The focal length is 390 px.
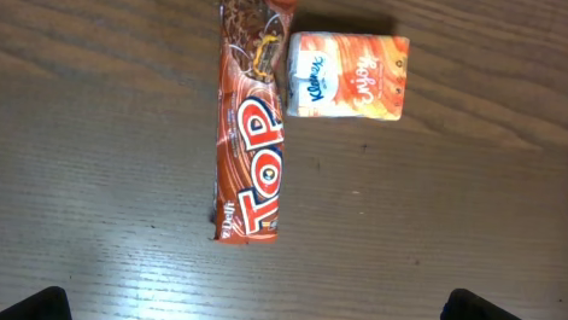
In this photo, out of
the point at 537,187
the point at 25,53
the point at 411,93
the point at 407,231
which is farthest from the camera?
the point at 537,187

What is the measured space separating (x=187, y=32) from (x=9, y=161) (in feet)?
0.45

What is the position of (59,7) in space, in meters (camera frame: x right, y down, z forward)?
(-0.131, -0.089, 0.220)

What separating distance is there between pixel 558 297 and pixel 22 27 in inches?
19.35

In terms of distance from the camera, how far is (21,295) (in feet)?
0.82

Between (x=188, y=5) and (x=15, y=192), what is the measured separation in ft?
0.53

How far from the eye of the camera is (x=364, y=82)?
0.25 m

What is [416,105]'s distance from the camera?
0.30 m

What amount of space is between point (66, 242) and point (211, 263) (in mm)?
100

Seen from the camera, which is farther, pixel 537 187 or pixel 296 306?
pixel 537 187

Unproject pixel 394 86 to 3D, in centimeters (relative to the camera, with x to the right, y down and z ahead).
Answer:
(7.0, -4.6, 25.6)

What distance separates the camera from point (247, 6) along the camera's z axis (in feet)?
0.80

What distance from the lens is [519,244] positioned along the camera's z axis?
35.6 cm

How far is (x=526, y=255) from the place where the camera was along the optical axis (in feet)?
1.19

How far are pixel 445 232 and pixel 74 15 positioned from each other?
315 millimetres

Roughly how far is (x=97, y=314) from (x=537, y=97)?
14.71 inches

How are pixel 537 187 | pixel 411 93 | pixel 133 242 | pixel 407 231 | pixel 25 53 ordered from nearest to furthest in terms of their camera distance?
pixel 25 53
pixel 133 242
pixel 411 93
pixel 407 231
pixel 537 187

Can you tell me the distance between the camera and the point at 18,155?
23.1 cm

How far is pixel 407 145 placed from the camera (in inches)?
11.94

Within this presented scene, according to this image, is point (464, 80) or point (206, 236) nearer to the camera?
point (206, 236)

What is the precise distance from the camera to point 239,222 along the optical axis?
257 millimetres

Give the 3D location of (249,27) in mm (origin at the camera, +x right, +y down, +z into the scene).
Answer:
(-22, -81, 242)

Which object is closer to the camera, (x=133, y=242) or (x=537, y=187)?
(x=133, y=242)
